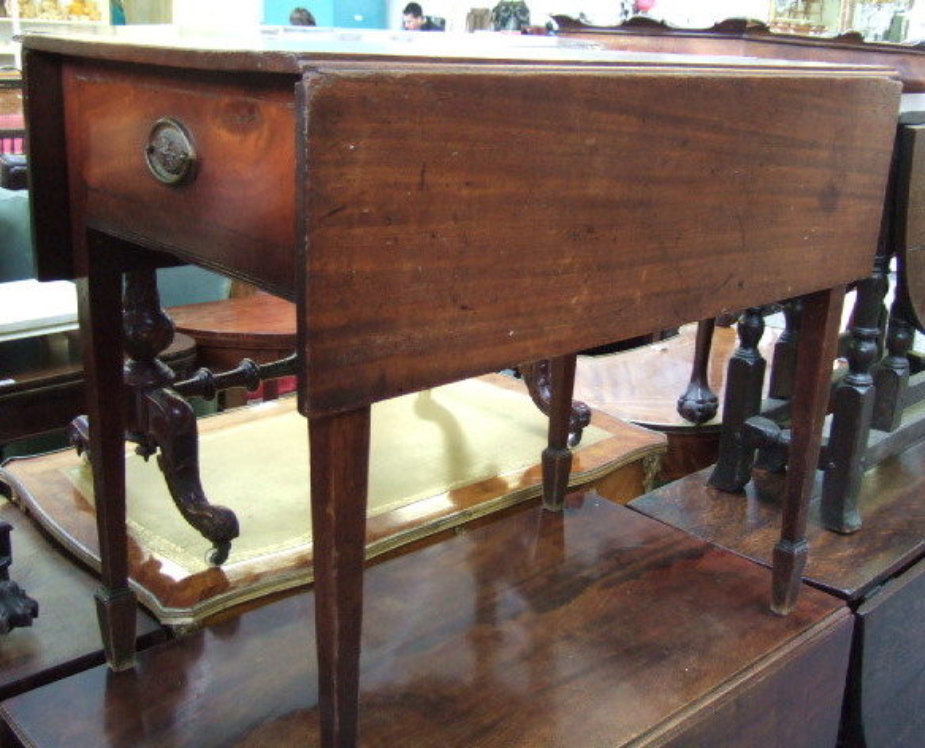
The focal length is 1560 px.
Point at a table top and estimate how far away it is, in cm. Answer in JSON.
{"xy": [352, 45], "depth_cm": 178.2}
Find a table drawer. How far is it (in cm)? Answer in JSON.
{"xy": [219, 175], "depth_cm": 170.0}
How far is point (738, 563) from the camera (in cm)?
262.7
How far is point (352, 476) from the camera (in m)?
1.736
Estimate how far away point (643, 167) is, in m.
1.871
